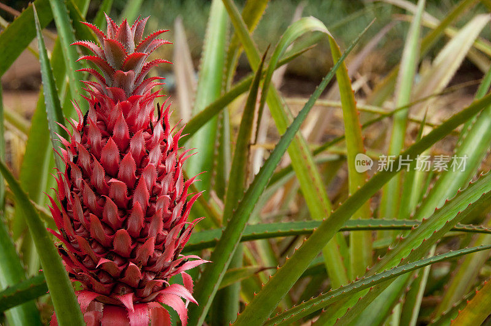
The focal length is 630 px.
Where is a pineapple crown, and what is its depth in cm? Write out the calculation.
Pixel: (123, 58)
Endpoints: (113, 98), (139, 17)
Size in the image = sqrt((139 - 113)**2 + (98 - 17)**2) = 85 px
Real size ~ 5.8 cm
Depth = focal length * real size / size in the image = 630 * 5.8 / 85 = 43.0 cm
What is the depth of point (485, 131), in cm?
60.6
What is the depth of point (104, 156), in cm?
42.3
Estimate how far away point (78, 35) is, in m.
0.576
